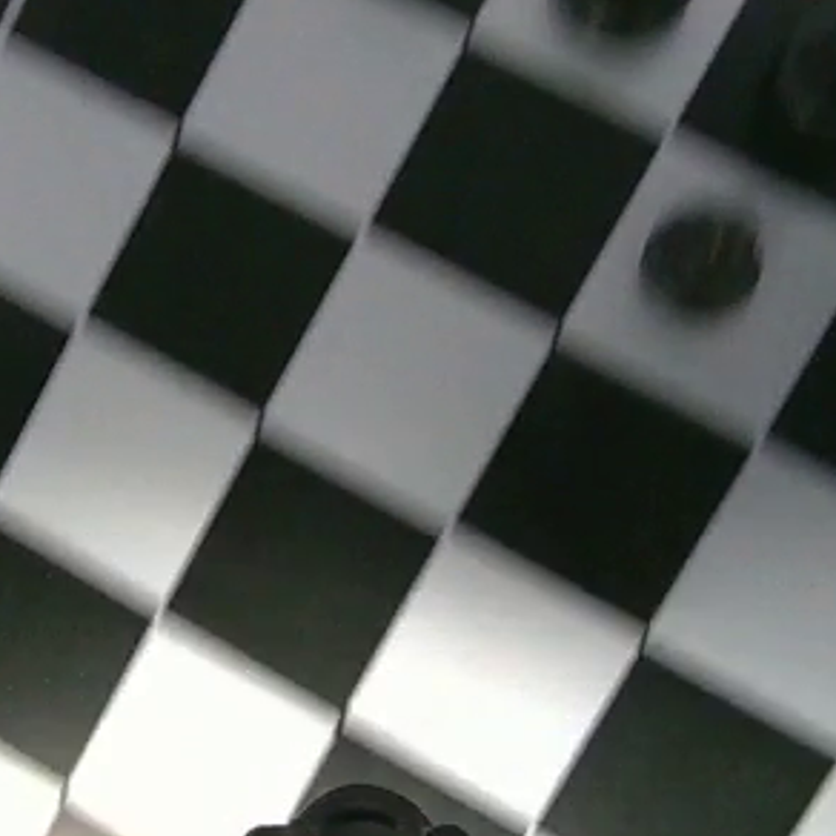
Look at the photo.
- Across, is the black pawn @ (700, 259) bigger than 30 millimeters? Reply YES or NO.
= NO.
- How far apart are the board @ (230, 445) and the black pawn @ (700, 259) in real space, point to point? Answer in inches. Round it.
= 3
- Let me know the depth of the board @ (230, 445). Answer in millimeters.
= 166
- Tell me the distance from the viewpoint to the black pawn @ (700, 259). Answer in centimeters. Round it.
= 15
